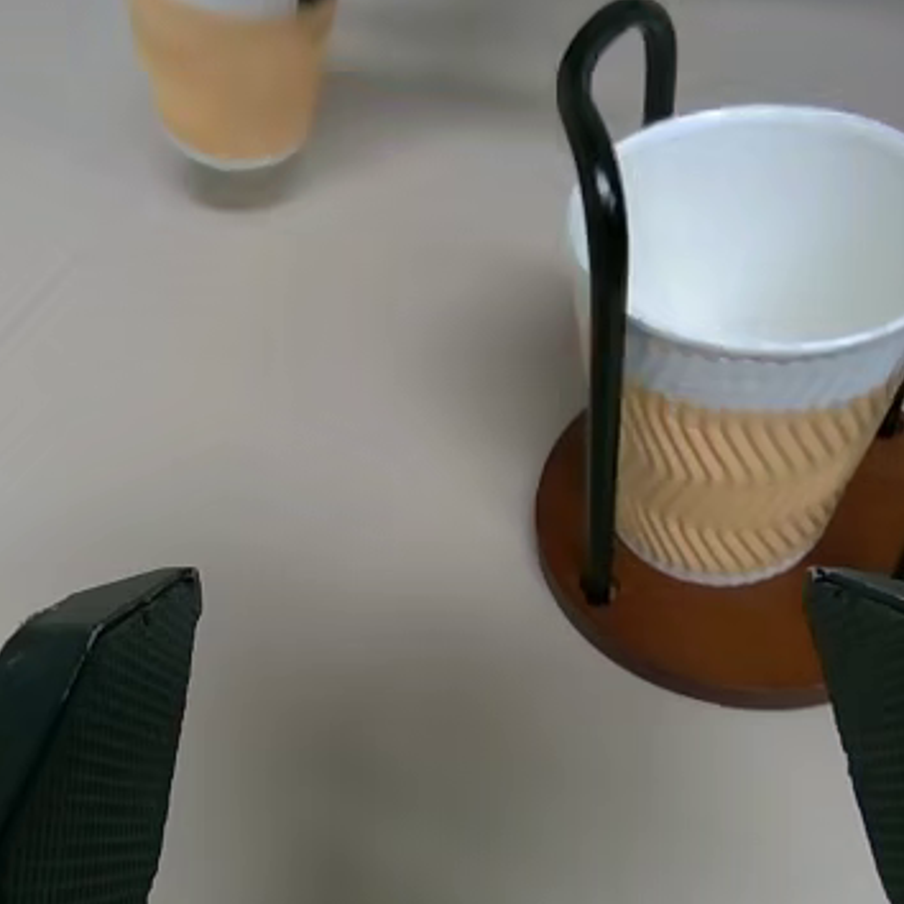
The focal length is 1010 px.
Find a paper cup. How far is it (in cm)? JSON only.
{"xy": [798, 233], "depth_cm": 22.2}
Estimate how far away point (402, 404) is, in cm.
31.0
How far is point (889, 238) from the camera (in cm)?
20.7
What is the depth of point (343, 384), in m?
0.319
